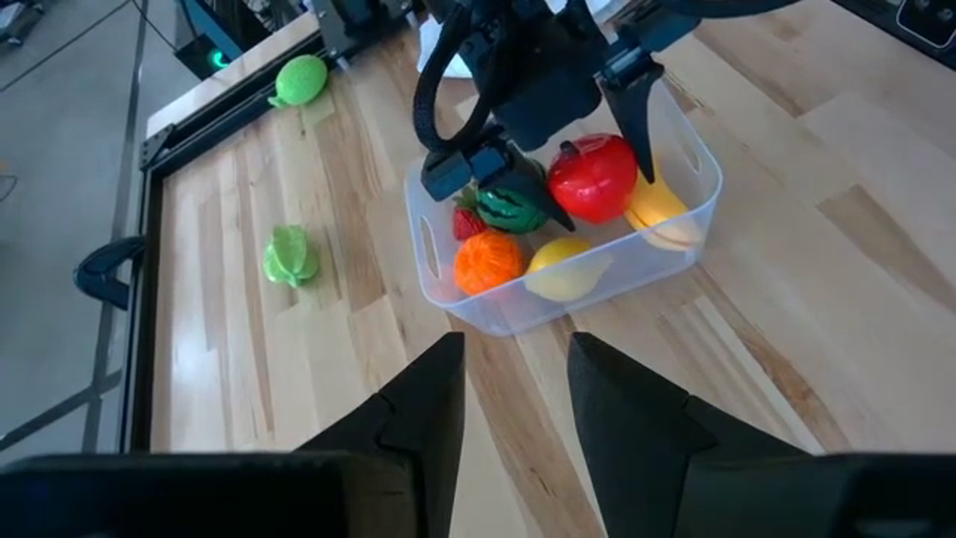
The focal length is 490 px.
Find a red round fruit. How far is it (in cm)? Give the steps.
Location: (593, 175)
Opposite edges: (581, 219), (603, 133)
Size in pixels = √((603 − 581)² + (219 − 133)²) = 89 px
Actual size ≈ 5.7 cm
Depth = focal length × actual size / size in pixels = 490 × 5.7 / 89 = 31.4 cm
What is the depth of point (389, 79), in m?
0.571
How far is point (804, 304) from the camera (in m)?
0.299
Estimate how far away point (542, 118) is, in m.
0.254
